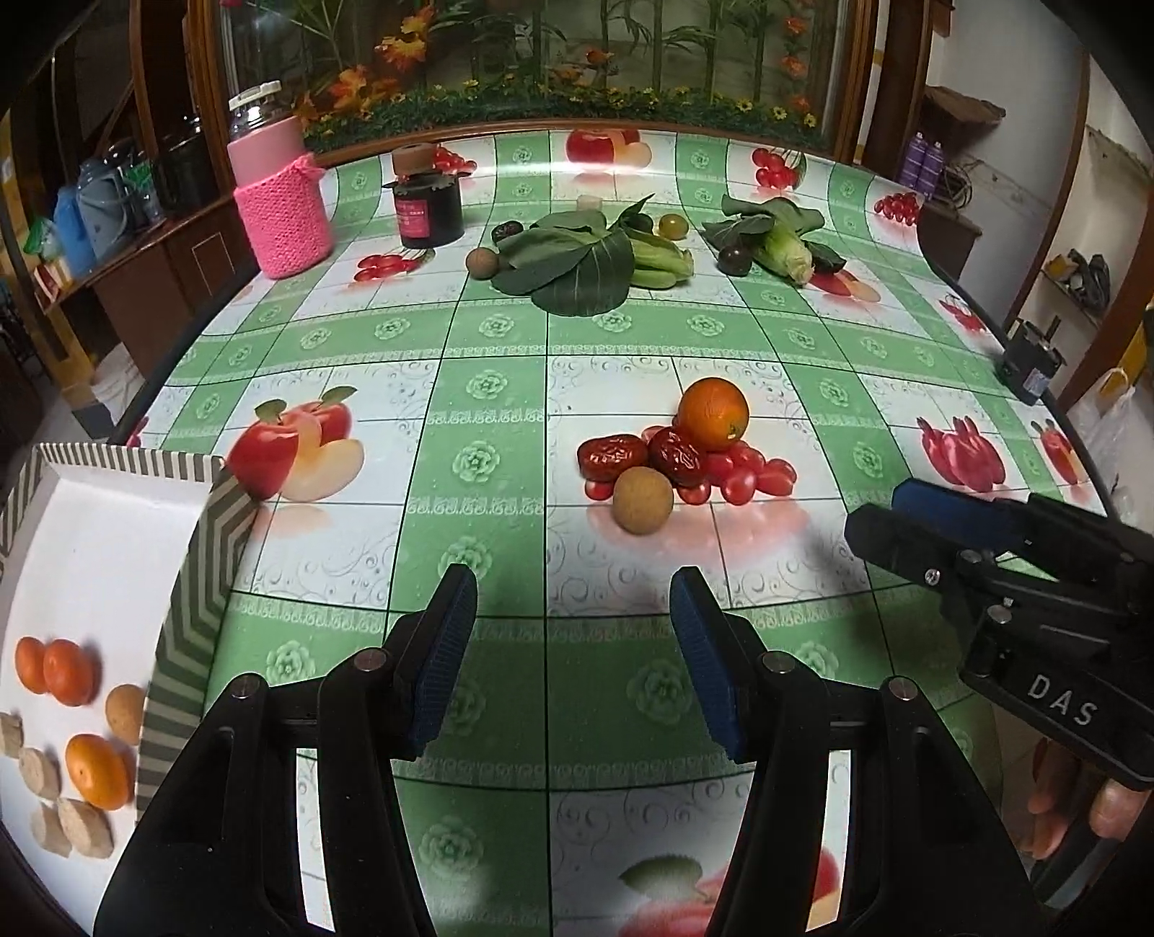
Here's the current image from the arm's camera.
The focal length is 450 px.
In real life, the bigger of the dark jar and the brown fruit near <642, 492> is the dark jar.
Moving the brown fruit near <642, 492> over to the dark jar requires a horizontal shift in the frame to the left.
the dark jar is the destination; in depth from the camera, the brown fruit near <642, 492> goes farther
